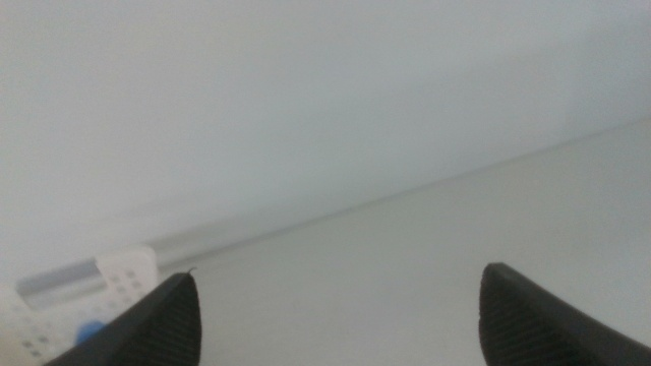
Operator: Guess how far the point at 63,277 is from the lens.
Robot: 43.2 cm.
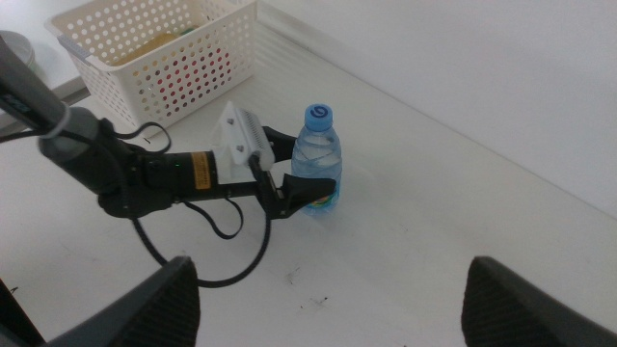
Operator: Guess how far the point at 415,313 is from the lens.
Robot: 50.8 cm.
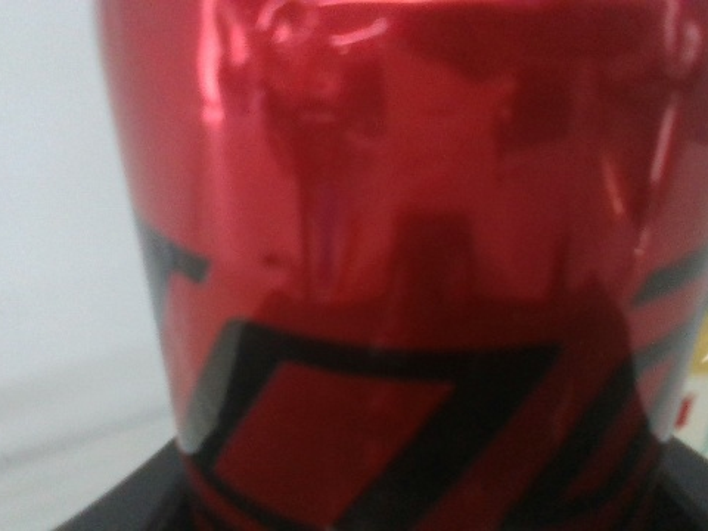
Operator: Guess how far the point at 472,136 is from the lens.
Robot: 22.3 cm.
